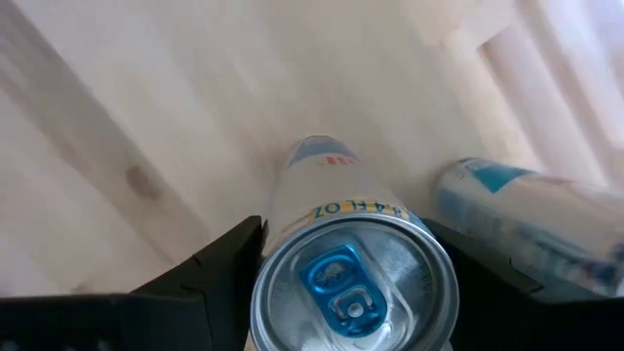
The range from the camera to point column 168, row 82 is 20.5 centimeters.
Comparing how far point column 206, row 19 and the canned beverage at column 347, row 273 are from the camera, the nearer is the canned beverage at column 347, row 273.
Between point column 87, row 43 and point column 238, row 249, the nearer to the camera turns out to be point column 238, row 249.
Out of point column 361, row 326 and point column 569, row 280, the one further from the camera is point column 569, row 280.
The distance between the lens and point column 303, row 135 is 21.6 centimeters.
